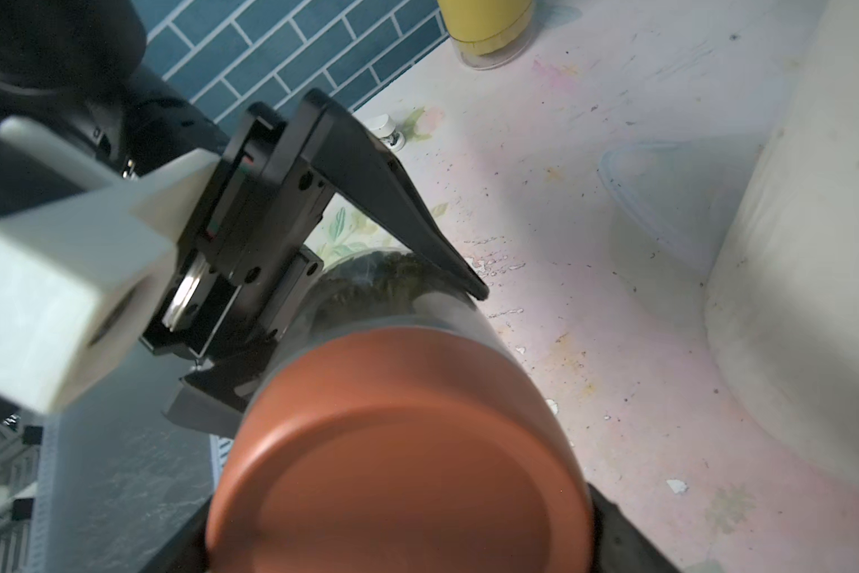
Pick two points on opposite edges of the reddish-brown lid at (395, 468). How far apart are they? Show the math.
Actual size ≈ 6.8 cm
Edge pixels: (225, 468), (578, 468)
Size in the image = 578 - 225 = 353 px
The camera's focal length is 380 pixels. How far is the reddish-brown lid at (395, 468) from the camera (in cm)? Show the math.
Depth = focal length · actual size / size in the image = 380 · 6.8 / 353 = 7.3 cm
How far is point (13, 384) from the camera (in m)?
0.06
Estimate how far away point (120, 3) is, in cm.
13.1
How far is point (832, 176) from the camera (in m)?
0.12
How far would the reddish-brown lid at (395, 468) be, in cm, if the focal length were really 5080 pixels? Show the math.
Depth = focal length · actual size / size in the image = 5080 · 6.8 / 353 = 97.9 cm
